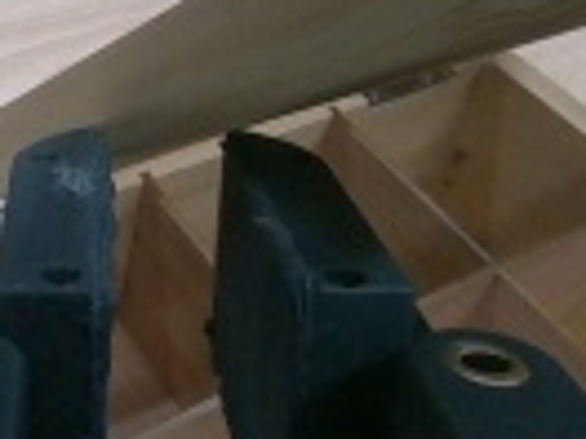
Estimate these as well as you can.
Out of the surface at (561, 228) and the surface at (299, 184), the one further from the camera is the surface at (561, 228).
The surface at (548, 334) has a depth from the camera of 0.273 meters.
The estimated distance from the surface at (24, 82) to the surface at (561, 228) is 0.214 meters.
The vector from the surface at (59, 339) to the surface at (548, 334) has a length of 0.216 meters.
